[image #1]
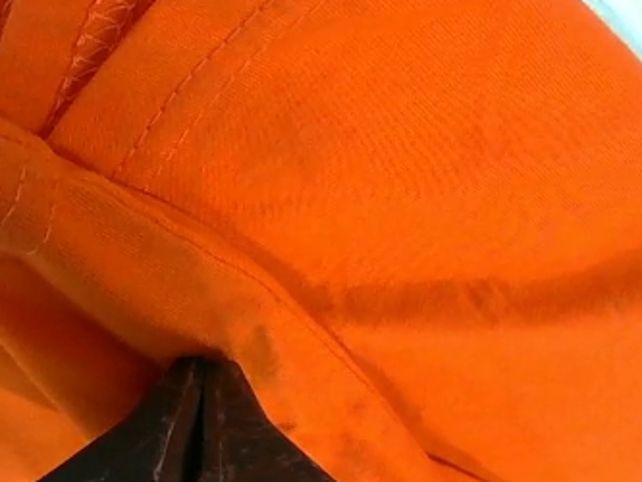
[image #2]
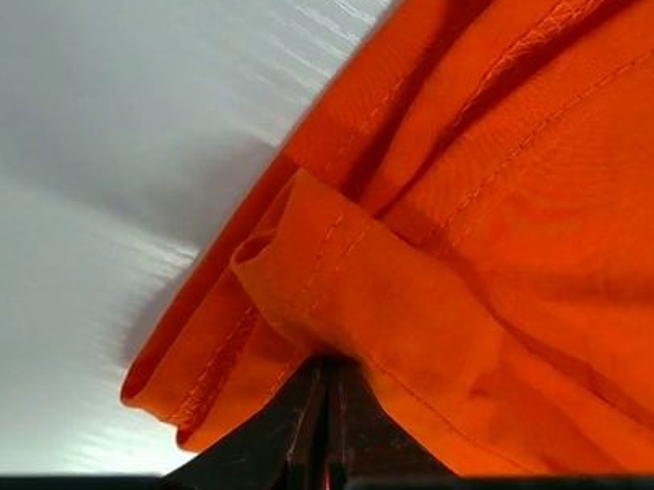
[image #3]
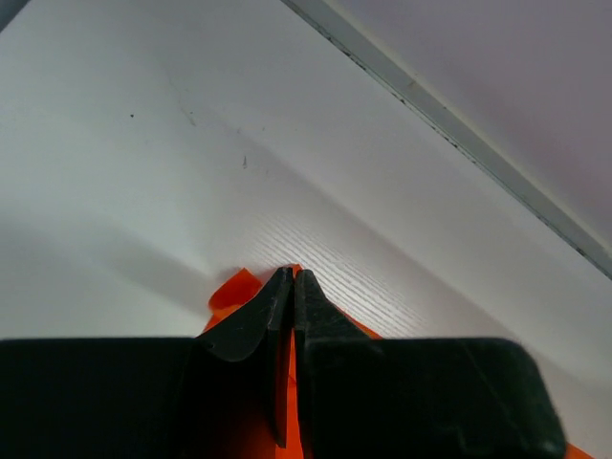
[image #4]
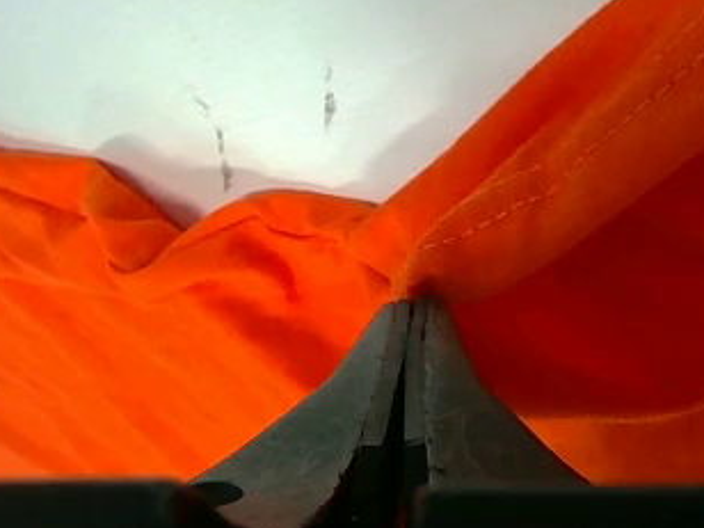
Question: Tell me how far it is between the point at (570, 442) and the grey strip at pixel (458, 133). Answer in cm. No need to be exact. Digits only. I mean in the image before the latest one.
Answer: 35

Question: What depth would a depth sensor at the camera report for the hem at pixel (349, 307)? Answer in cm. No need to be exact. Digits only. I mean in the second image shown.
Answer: 14

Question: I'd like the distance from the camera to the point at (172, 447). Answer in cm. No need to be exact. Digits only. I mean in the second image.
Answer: 18

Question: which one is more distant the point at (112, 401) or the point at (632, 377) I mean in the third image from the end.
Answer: point at (632, 377)

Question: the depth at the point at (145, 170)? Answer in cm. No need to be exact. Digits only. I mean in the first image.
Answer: 13

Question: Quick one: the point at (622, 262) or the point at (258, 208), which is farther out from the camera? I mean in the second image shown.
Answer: point at (622, 262)

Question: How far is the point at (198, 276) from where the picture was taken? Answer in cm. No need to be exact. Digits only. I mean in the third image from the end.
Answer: 15

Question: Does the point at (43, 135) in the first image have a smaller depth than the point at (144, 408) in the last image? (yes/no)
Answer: yes

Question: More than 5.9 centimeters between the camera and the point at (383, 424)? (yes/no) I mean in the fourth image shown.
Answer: yes

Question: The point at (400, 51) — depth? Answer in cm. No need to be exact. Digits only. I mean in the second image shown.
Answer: 14

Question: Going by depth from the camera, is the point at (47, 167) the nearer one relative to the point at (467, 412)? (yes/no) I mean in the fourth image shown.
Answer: no

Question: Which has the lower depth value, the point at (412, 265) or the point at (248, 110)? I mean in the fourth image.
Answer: point at (412, 265)

